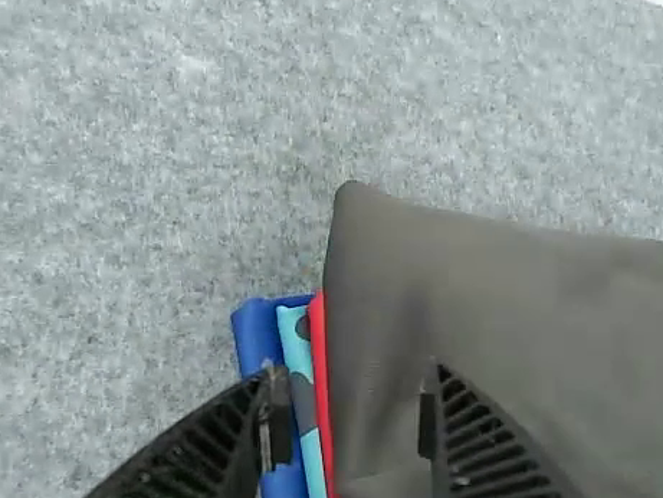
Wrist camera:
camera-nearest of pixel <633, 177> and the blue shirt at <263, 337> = blue shirt at <263, 337>
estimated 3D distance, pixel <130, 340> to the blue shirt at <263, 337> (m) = 0.05
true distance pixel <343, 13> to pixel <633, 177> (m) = 0.19
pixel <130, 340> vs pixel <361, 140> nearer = pixel <130, 340>
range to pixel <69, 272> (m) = 0.22
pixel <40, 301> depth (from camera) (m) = 0.21
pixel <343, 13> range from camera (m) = 0.31
